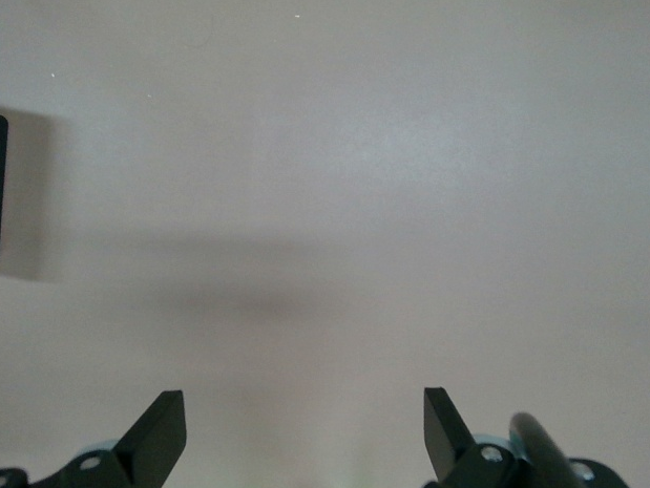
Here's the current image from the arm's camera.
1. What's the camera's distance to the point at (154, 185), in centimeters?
61.2 cm.
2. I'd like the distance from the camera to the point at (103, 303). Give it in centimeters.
63.9 cm.
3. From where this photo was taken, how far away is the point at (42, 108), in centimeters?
59.9 cm.
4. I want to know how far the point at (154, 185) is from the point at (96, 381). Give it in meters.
0.336 m.
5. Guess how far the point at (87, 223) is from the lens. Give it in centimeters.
62.2 cm.
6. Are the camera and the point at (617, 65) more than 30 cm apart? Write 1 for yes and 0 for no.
1
